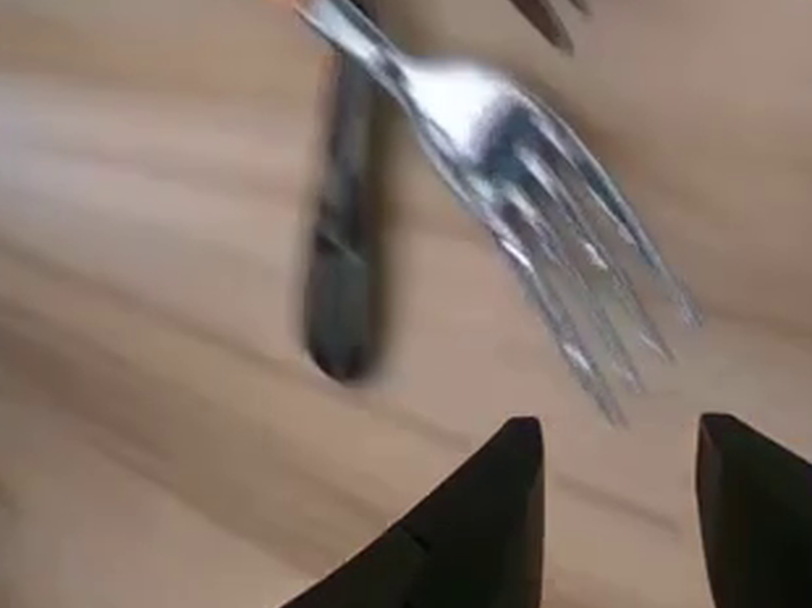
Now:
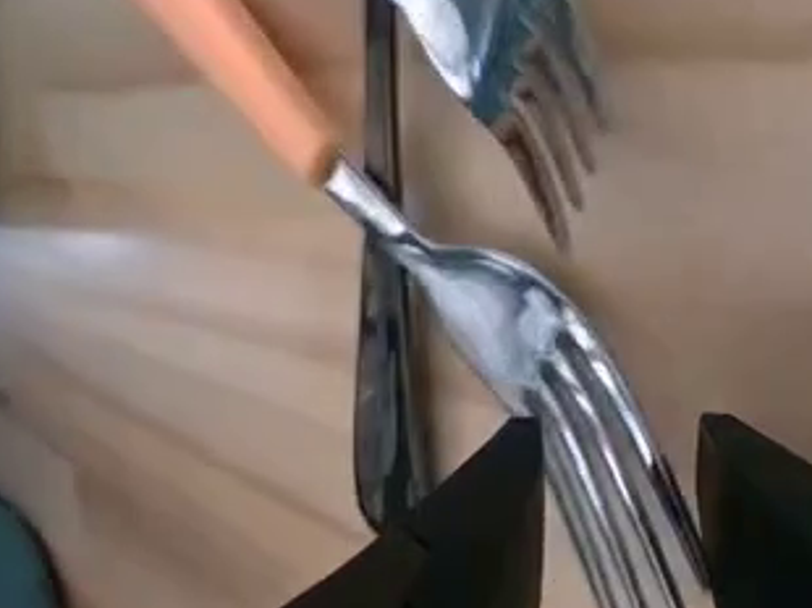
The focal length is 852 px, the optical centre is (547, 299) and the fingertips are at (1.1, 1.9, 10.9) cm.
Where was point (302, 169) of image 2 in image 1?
out of view
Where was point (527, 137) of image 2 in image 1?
out of view
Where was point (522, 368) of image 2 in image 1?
[501, 193]
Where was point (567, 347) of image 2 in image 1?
[556, 162]
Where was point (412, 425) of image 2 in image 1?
[371, 258]
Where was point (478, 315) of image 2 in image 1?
[457, 143]
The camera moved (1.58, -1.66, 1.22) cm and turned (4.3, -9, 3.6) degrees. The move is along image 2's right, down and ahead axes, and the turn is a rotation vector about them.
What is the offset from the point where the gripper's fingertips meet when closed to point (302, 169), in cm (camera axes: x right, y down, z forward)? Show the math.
Match in image 1: out of view, so can't triangulate
Depth ≈ 14.7 cm
Right of the camera = (x - centre x) × depth / focal length = (302 - 547) × 14.7 / 852 = -4.2 cm
Down from the camera = (y - centre y) × depth / focal length = (169 - 299) × 14.7 / 852 = -2.2 cm
From the fingertips = (right, down, depth) - fingertips = (-4.2, -2.2, 14.7) - (1.1, 1.9, 10.9) = (-5.3, -4.1, 3.8) cm
Would closing now pinch that exact spot? no
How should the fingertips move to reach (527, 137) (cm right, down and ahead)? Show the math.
Match in image 1: out of view, so can't triangulate
Depth ≈ 11.8 cm
Right of the camera = (x - centre x) × depth / focal length = (527 - 547) × 11.8 / 852 = -0.3 cm
Down from the camera = (y - centre y) × depth / focal length = (137 - 299) × 11.8 / 852 = -2.2 cm
From the fingertips = (right, down, depth) - fingertips = (-0.3, -2.2, 11.8) - (1.1, 1.9, 10.9) = (-1.4, -4.1, 0.9) cm
Would closing now pinch that exact spot? no
